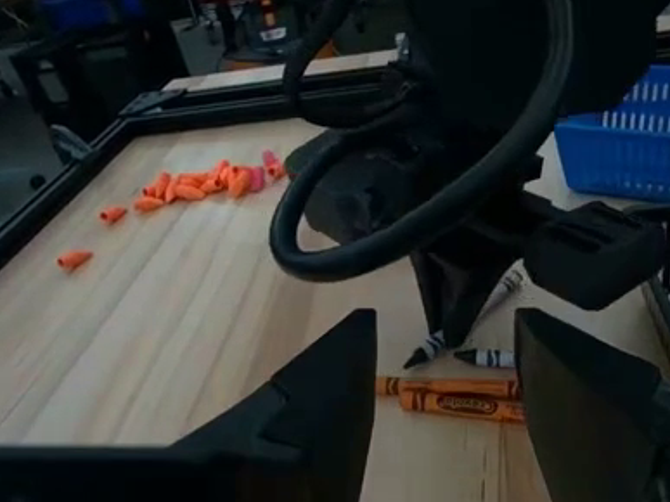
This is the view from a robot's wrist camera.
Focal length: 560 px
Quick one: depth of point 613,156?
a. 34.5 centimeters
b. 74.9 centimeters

a

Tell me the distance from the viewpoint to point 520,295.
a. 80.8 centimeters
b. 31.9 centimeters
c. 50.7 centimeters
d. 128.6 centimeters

b

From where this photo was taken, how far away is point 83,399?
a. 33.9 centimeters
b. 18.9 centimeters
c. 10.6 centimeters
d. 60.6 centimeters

a

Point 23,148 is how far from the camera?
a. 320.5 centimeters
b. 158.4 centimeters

a

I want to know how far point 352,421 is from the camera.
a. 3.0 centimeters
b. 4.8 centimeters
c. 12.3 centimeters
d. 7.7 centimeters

d

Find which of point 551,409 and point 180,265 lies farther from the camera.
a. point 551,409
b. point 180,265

b

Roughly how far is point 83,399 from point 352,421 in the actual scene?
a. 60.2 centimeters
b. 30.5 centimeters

b

